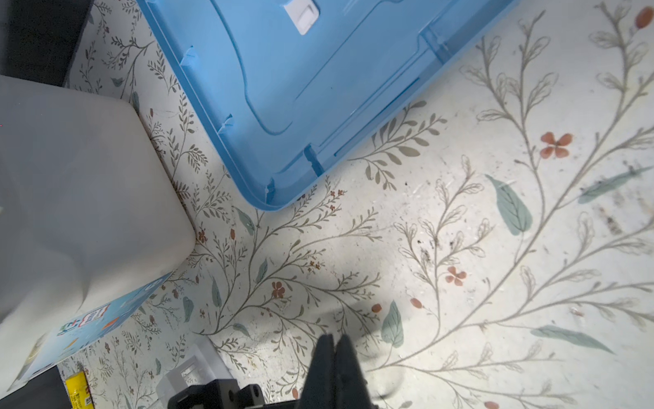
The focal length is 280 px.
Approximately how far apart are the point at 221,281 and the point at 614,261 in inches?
11.97

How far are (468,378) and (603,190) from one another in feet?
0.426

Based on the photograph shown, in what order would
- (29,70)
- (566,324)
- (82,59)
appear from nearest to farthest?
(566,324) < (82,59) < (29,70)

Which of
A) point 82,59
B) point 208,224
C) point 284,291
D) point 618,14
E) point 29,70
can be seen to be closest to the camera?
point 618,14

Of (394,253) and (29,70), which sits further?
(29,70)

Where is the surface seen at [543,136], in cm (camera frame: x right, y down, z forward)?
(11.2, -3.3, 13.9)

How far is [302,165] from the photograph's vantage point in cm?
21.5

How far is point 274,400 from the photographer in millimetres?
284

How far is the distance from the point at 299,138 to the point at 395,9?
0.329 feet

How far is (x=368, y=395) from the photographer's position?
69 mm

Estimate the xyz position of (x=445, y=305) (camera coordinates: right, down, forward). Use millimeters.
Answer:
(77, 61, 181)

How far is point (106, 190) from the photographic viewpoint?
251mm

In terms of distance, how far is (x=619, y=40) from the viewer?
118mm

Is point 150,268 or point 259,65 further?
point 150,268

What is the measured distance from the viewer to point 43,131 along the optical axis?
23.5cm

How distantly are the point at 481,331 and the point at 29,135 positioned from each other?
35.9 cm

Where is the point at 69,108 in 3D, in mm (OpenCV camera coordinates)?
(-238, -83, 260)

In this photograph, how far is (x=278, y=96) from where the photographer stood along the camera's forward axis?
21.3cm

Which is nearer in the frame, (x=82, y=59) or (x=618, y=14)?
(x=618, y=14)

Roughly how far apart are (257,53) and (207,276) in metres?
0.219

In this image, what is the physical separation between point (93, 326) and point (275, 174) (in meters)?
0.249

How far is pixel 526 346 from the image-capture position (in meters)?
0.161

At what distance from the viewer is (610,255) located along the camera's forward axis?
134 millimetres
